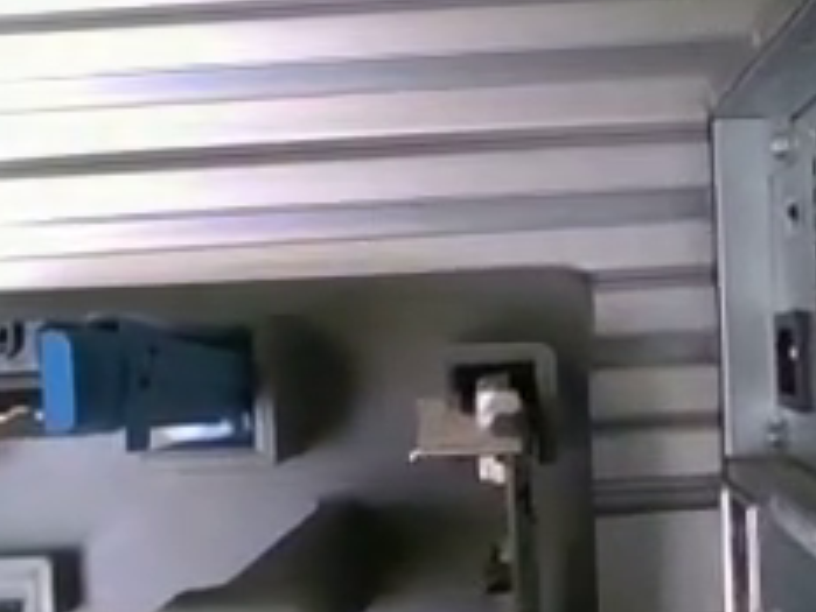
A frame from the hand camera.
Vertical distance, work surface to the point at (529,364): 0.040 m
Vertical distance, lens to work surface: 0.378 m
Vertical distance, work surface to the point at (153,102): 0.000 m
